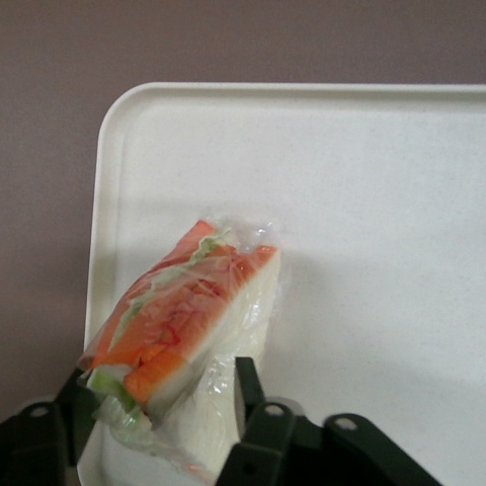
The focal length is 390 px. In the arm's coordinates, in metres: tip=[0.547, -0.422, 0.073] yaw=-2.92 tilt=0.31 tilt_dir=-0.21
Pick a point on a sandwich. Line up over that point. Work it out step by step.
Sandwich: at (187, 313)
Going straight down, the gripper lands at: (170, 374)
Offset right in the image ≈ 0.009 m
Offset up in the image ≈ 0.027 m
Image right, in the arm's axes = (cos(yaw), sin(yaw)) = (cos(-2.92), sin(-2.92)) = (-0.976, -0.220)
Image up, in the arm's axes = (-sin(yaw), cos(yaw)) = (0.220, -0.976)
Move = offset right × image right + offset up × image up = 0.009 × (-0.976, -0.220) + 0.027 × (0.220, -0.976) = (-0.003, -0.028) m
Goal = tip + move = (0.547, -0.422) + (-0.003, -0.028) = (0.544, -0.450) m
Distance to move = √((-0.003)² + (-0.028)²) = 0.028 m
Already lined up (within 0.02 m)? 0.028 ≥ 0.02, so no
